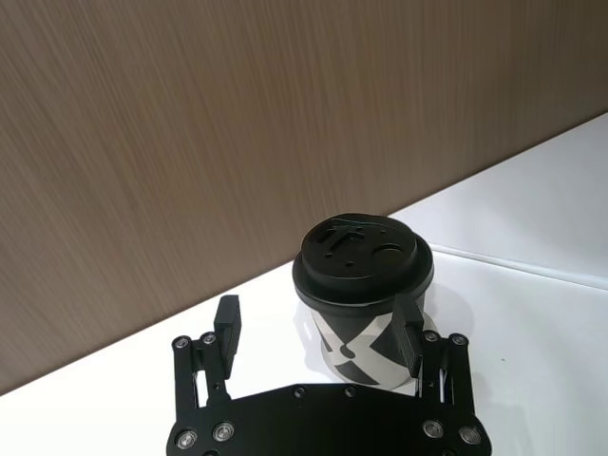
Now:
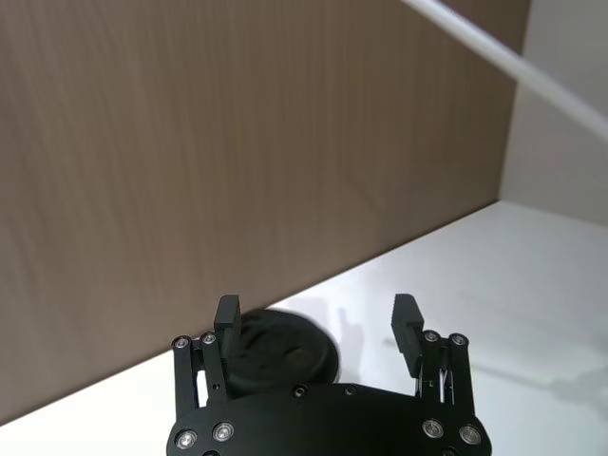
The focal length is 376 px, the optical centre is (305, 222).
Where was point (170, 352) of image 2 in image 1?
[264, 275]
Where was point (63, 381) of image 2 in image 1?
[174, 298]
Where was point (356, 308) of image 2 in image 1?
[449, 227]
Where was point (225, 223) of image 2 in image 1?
[304, 144]
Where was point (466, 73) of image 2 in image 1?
out of view
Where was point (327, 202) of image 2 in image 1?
[409, 117]
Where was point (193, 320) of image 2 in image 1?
[282, 244]
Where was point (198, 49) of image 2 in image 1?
out of view
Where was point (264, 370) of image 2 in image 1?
[352, 267]
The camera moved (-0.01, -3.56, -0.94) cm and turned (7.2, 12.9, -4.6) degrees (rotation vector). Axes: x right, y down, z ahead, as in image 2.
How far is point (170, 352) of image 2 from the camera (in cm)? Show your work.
In image 1: (264, 275)
Lens distortion: small
Corrected for the turn = (264, 275) rotated by (-7.2, -12.9, 4.6) degrees = (166, 321)
Shift in y = 321 - 352 = -31 px
Pixels from centre = 321 - 222 = 99 px
Depth = (focal length * move down - pixels from centre * move ahead) / shift = (376 * (-3.56) - 99 * (-0.94)) / (-31) = (-1338.56 - (-93.06)) / (-31) = -1245.5 / (-31) = 40.2 cm
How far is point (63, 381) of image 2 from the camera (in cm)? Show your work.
In image 1: (174, 298)
Lens distortion: small
Corrected for the turn = (174, 298) rotated by (-7.2, -12.9, 4.6) degrees = (53, 345)
Shift in y = 345 - 381 = -36 px
Pixels from centre = 345 - 222 = 123 px
Depth = (focal length * move down - pixels from centre * move ahead) / shift = (376 * (-3.56) - 123 * (-0.94)) / (-36) = (-1338.56 - (-115.62)) / (-36) = -1222.94 / (-36) = 34.0 cm
